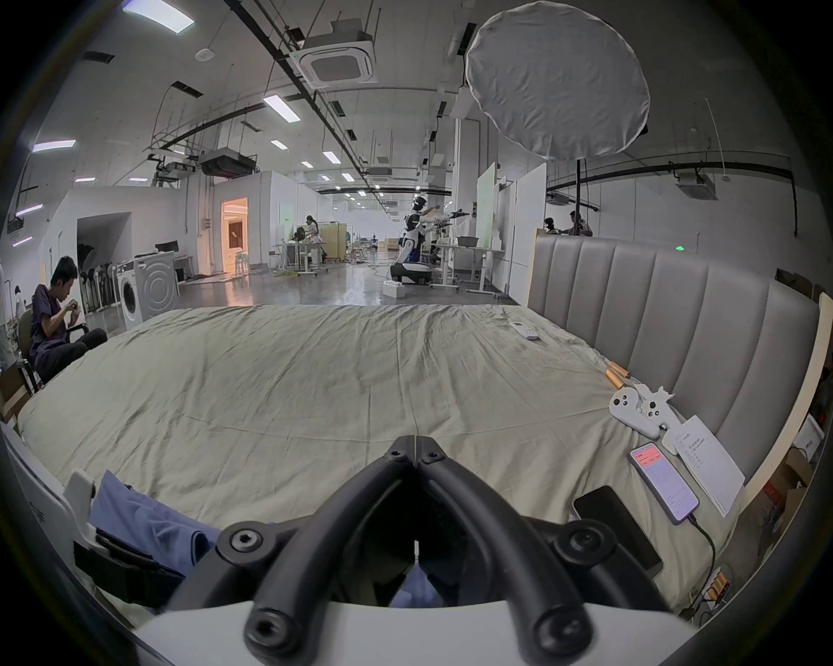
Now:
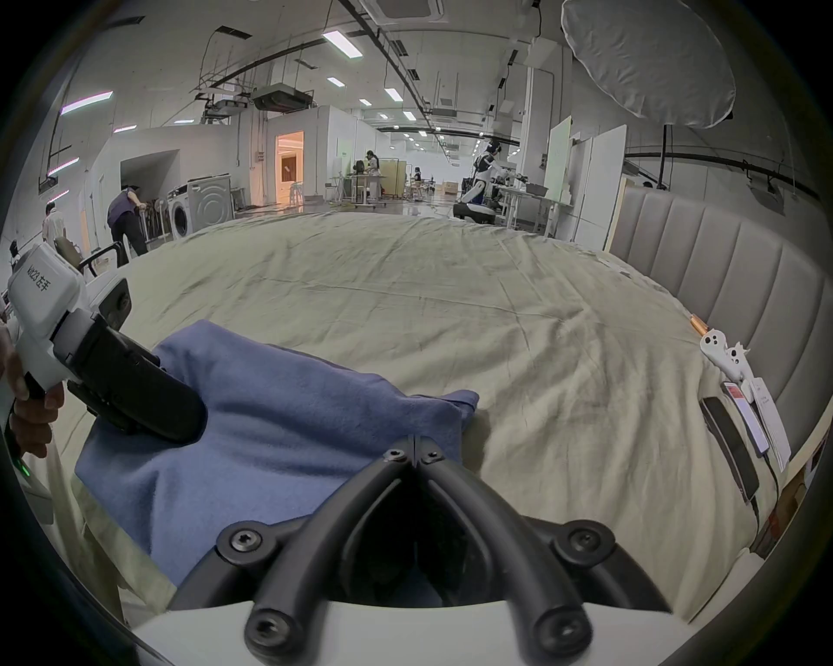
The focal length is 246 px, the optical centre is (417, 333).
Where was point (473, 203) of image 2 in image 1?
[409, 262]
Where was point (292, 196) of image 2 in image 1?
[238, 265]
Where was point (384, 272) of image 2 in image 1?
[269, 405]
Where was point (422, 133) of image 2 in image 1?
[361, 192]
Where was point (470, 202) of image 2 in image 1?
[406, 261]
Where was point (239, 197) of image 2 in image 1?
[188, 265]
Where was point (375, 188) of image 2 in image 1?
[316, 254]
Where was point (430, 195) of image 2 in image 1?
[373, 253]
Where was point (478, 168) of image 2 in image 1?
[408, 227]
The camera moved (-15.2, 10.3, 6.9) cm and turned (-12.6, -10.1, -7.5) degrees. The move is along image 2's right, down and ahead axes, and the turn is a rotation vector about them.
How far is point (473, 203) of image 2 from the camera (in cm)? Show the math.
Same point in image 1: (409, 262)
Lens distortion: too large to triangulate
Depth by eye ≈ 374.4 cm
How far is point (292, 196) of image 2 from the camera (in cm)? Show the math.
Same point in image 1: (238, 265)
Lens distortion: too large to triangulate
Depth by eye ≈ 527.3 cm
